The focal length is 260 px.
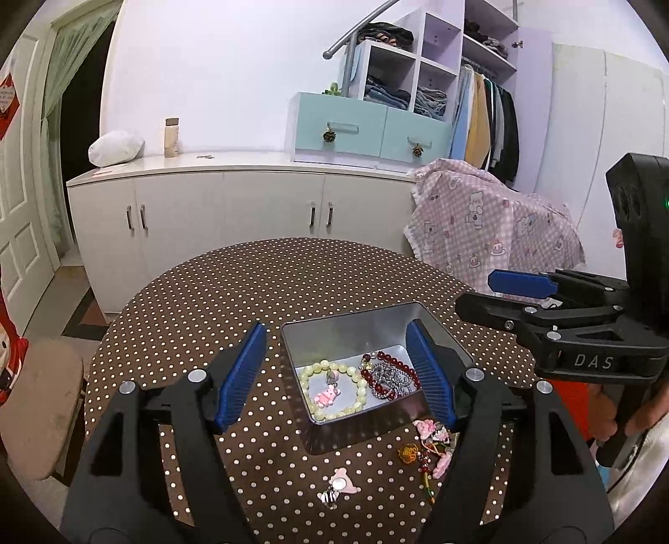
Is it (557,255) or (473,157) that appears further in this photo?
(473,157)

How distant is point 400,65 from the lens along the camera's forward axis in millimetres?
969

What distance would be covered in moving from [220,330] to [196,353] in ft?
0.140

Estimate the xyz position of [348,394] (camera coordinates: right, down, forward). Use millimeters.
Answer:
(11, 125, 216)

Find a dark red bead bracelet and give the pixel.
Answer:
[389,360]

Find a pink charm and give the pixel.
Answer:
(341, 488)

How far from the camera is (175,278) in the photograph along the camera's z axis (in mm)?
325

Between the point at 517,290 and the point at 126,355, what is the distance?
37.5 cm

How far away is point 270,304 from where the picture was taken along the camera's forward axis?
31.8 cm

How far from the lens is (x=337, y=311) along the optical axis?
32.6 cm

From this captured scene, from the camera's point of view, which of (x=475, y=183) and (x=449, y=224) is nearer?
(x=475, y=183)

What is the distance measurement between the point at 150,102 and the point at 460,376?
1556mm

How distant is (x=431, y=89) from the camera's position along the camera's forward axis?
1.007 m

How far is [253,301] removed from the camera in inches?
12.47

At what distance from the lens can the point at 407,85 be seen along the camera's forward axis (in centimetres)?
95.5

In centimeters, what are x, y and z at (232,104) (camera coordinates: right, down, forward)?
(-52.1, -77.4, 105.3)

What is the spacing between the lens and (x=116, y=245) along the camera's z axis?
0.784 metres

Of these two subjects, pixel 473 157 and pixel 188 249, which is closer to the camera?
pixel 188 249

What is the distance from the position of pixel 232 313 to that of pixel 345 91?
101.0cm

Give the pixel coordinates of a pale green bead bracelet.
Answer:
(330, 389)

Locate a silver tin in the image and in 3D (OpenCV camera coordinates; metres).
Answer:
(347,335), at (0.011, 0.071, 0.234)
